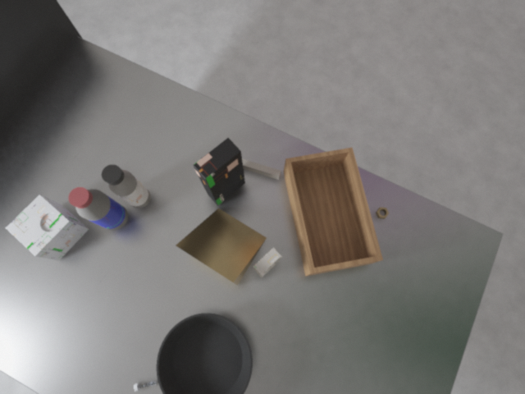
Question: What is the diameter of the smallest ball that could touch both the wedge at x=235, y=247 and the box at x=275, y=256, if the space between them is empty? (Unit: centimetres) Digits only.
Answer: 1

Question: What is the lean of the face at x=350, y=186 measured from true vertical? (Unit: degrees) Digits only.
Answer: 2

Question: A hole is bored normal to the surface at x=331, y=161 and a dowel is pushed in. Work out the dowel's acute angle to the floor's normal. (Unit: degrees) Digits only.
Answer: 90

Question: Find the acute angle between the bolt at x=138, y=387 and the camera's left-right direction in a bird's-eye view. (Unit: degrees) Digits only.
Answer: 12

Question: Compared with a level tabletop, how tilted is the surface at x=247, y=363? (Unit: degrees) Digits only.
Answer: 67

